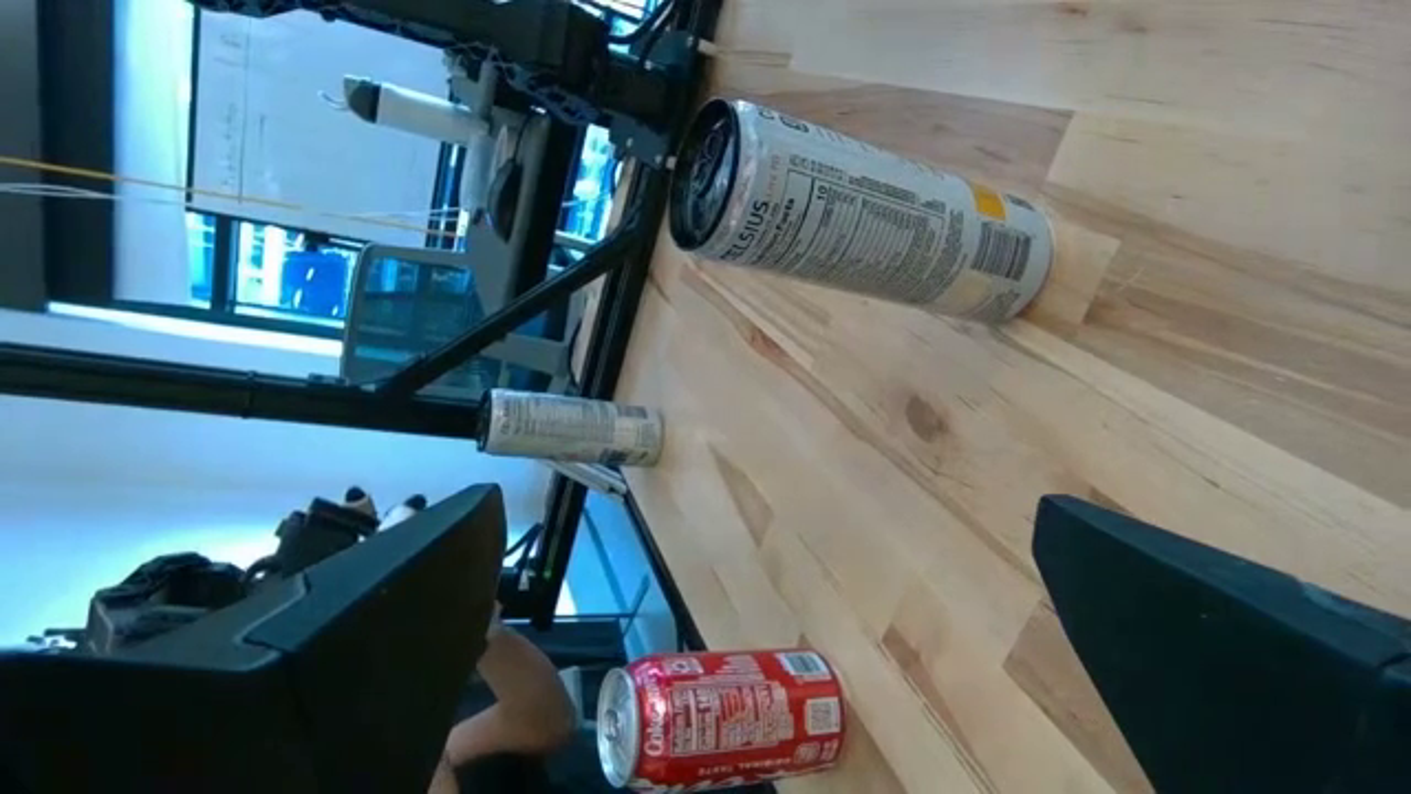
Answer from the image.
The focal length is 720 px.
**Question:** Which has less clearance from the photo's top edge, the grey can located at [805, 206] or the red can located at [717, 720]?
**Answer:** the grey can

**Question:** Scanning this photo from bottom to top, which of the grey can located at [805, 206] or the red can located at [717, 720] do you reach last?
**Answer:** the grey can

